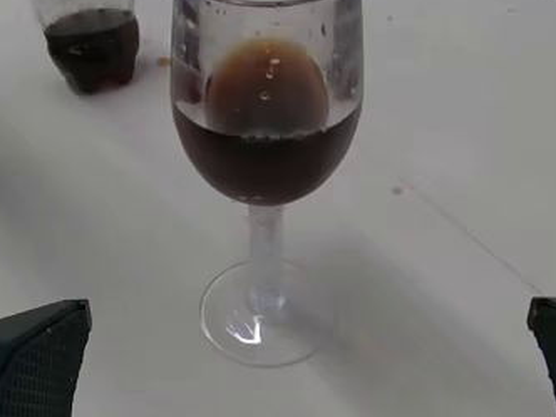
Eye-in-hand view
the drink near [91, 42] real width (centimetres) = 5.7
the drink near [91, 42] z distance from camera (centimetres) = 42.2
